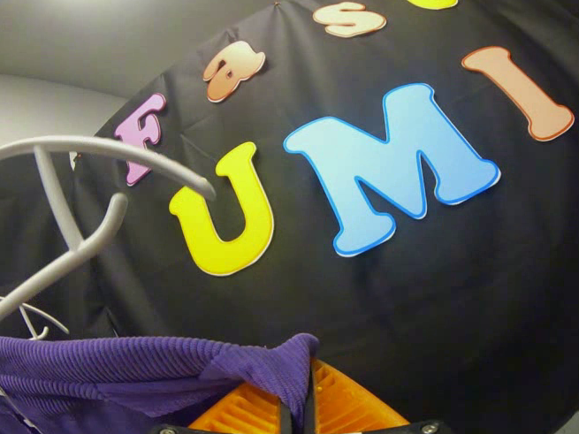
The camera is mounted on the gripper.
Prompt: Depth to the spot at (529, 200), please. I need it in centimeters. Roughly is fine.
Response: 37 centimeters.

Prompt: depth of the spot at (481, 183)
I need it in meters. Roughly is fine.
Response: 0.41 meters.

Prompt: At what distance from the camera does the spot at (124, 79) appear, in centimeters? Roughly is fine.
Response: 192 centimeters.

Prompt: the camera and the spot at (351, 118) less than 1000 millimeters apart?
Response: Yes.

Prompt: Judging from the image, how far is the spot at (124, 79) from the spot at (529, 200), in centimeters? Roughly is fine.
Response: 279 centimeters.

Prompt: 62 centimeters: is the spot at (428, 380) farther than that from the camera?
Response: No.

